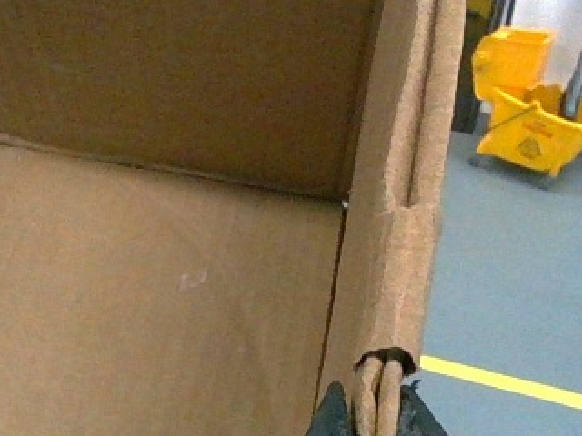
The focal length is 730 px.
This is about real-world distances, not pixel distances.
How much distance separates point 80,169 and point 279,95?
10.8 cm

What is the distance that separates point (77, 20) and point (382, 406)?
232 mm

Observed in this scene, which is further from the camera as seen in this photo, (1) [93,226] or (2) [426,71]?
(1) [93,226]

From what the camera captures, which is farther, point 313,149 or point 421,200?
point 313,149

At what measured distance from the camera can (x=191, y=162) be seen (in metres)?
0.334

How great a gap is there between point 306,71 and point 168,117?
0.069 metres

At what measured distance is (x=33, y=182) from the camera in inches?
13.20

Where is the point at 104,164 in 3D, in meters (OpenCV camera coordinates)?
(-0.087, -0.025, 0.343)

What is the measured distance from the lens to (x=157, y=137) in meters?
0.325

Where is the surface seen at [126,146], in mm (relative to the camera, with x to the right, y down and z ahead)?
(-75, -32, 333)

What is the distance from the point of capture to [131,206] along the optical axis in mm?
330

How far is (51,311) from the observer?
297mm

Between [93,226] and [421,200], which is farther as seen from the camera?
[93,226]

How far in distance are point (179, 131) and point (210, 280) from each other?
6.7 cm

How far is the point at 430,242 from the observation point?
10.7 cm

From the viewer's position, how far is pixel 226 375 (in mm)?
283

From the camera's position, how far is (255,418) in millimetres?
273
